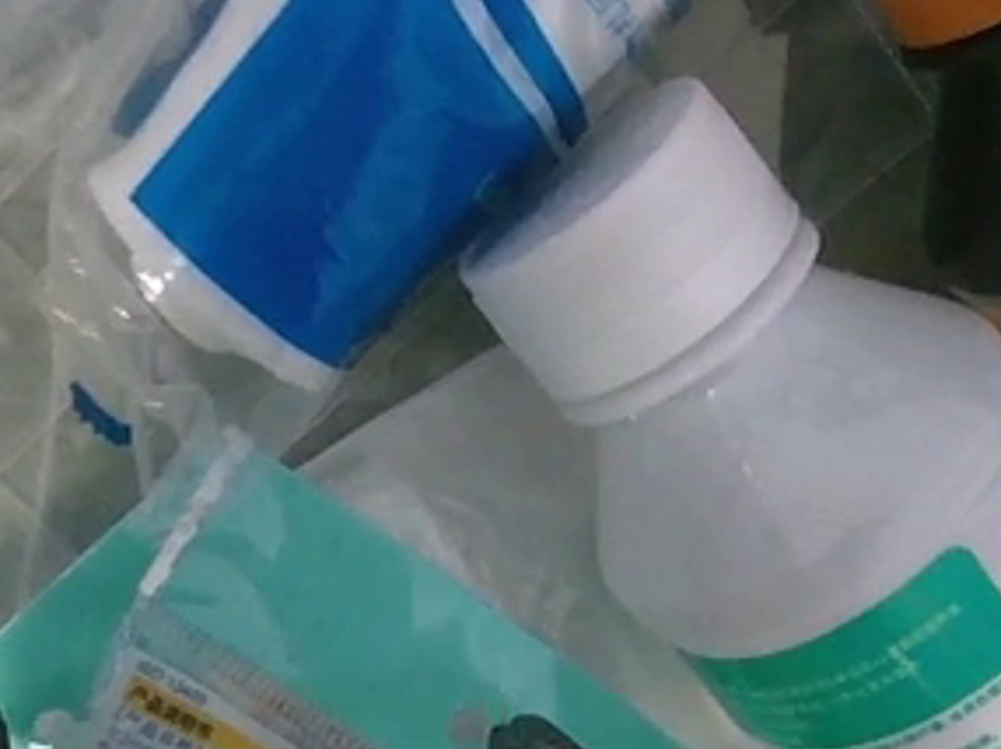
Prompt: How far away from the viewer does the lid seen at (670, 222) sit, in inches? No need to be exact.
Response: I'd estimate 5 inches.

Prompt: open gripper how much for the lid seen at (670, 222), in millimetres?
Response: Maybe 21 millimetres.

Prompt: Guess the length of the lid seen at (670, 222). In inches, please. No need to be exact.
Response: 1 inch, roughly.

